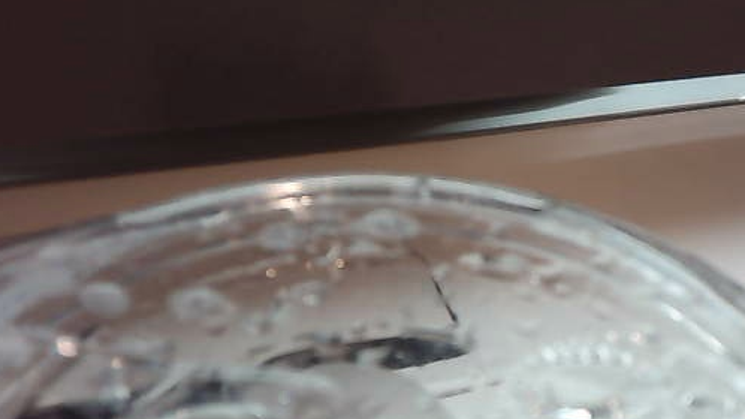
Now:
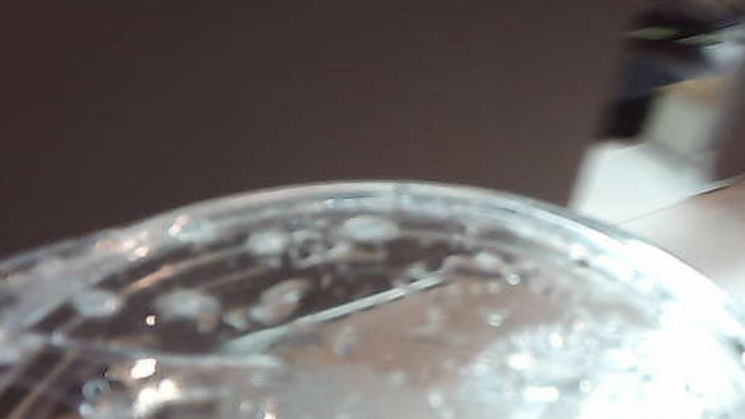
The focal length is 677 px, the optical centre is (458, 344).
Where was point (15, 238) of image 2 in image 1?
out of view
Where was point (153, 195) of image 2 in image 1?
out of view
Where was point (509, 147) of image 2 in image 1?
out of view
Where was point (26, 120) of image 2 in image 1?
out of view
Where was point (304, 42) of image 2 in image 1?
out of view
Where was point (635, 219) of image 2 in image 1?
out of view
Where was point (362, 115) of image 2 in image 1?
out of view
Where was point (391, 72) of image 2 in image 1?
out of view
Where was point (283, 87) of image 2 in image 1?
out of view
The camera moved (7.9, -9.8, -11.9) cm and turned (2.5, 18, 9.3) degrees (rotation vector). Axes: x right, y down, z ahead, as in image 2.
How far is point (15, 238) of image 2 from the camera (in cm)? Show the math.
Same point in image 1: out of view, so can't triangulate
Depth by eye: about 31.6 cm
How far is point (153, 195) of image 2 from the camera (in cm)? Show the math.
Same point in image 1: out of view, so can't triangulate
Depth by eye: about 34.6 cm
